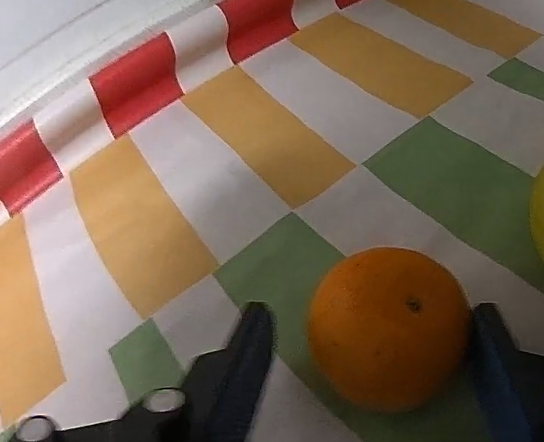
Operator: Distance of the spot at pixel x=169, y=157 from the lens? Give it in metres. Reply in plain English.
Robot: From the lens, the spot at pixel x=169, y=157 is about 0.211 m away.
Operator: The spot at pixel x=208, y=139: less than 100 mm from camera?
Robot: No.
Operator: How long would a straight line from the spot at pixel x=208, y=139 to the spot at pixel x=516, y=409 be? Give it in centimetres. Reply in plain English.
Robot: The real-world distance between the spot at pixel x=208, y=139 and the spot at pixel x=516, y=409 is approximately 17.2 cm.
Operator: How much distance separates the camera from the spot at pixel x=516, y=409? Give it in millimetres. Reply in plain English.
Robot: Relative to the camera, the spot at pixel x=516, y=409 sits at a depth of 75 mm.
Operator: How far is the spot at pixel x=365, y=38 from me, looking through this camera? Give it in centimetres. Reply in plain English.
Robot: Along the camera's viewing axis, the spot at pixel x=365, y=38 is 23.3 cm out.
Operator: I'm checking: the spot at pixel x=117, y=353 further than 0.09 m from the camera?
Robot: Yes.
